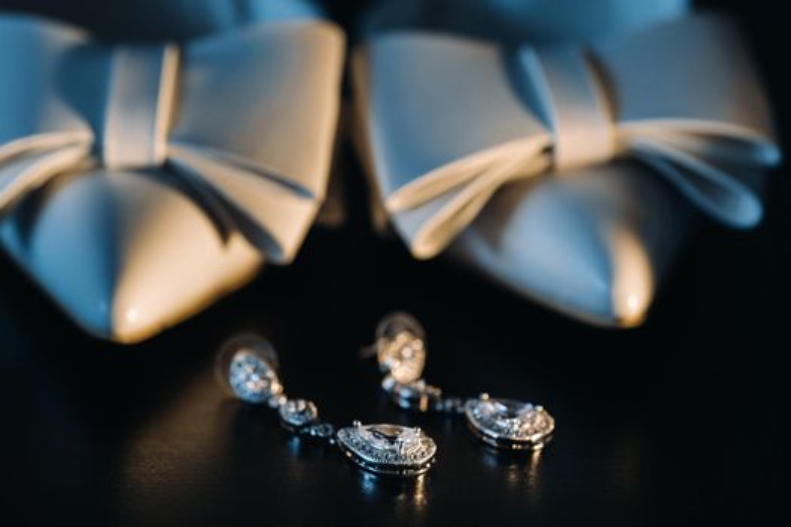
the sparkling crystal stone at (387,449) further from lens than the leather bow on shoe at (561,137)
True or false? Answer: false
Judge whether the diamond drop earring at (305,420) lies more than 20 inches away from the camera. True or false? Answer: false
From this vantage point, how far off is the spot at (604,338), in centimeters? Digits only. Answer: 34.1
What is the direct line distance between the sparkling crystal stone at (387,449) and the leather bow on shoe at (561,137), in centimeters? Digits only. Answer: 8.8
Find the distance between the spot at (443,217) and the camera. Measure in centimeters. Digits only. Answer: 34.0
